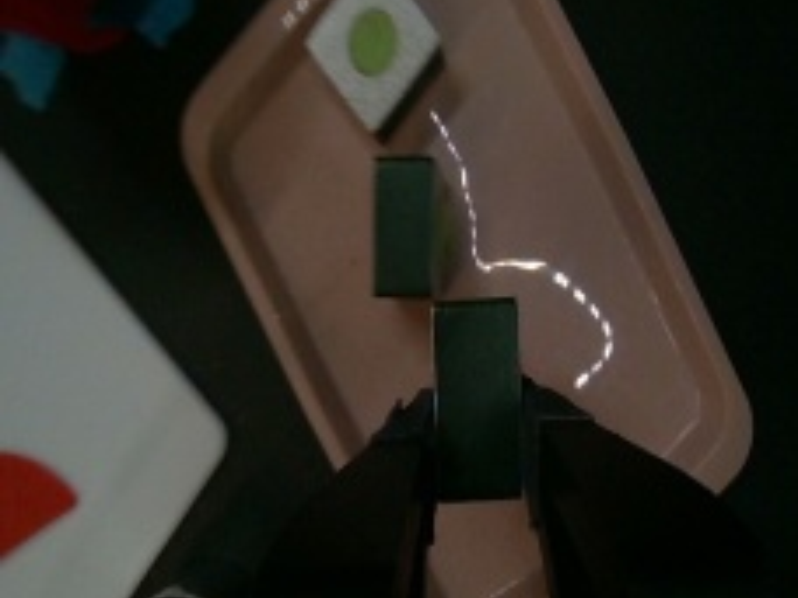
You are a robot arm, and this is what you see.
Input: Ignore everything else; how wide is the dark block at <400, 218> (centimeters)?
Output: Approximately 2.0 cm
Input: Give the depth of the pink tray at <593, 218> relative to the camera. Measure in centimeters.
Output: Approximately 22.0 cm
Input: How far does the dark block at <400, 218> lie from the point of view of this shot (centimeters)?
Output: Approximately 18.4 cm
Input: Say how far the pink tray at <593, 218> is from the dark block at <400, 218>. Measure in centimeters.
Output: Approximately 8.3 cm
